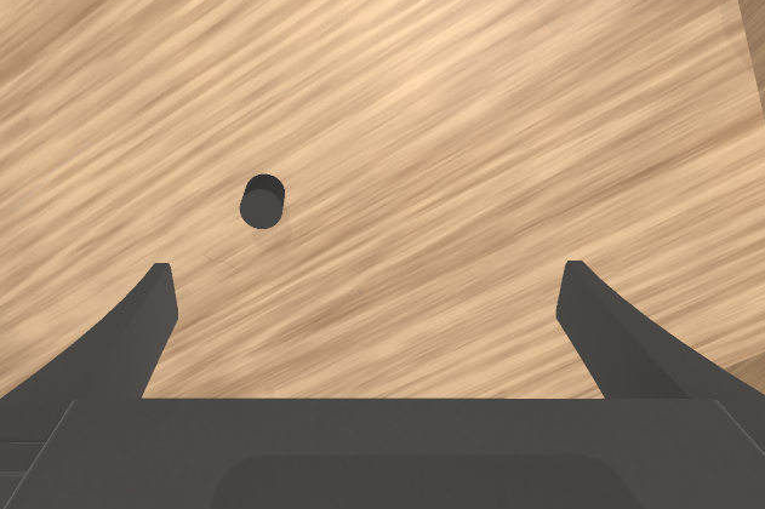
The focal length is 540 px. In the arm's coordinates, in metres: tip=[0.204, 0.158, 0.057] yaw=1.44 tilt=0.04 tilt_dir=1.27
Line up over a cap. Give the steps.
Cap: at (262, 201)
Where the gripper would land: (344, 155)
Offset right in the image ≈ -0.036 m
Offset up in the image ≈ -0.013 m
Image right, in the arm's axes = (cos(yaw), sin(yaw)) = (cos(1.44), sin(1.44)) = (0.130, 0.991)
Image up, in the arm's axes = (-sin(yaw), cos(yaw)) = (-0.991, 0.130)
Move = offset right · image right + offset up · image up = -0.036 · (0.130, 0.991) + (-0.013) · (-0.991, 0.130) = (0.008, -0.037) m
Goal = tip + move = (0.204, 0.158) + (0.008, -0.037) = (0.212, 0.121) m
Length of the move = √(0.008² + (-0.037)²) = 0.038 m
Lined up already (within 0.02 m)? 0.038 ≥ 0.02, so no
